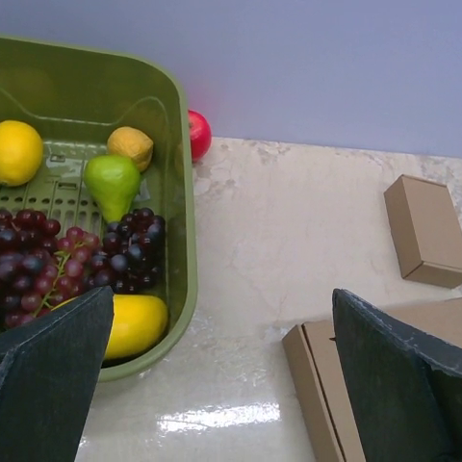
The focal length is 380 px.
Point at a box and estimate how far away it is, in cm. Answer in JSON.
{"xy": [433, 255], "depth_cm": 55.6}
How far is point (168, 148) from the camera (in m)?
0.469
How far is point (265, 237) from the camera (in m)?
0.564
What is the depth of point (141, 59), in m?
0.449
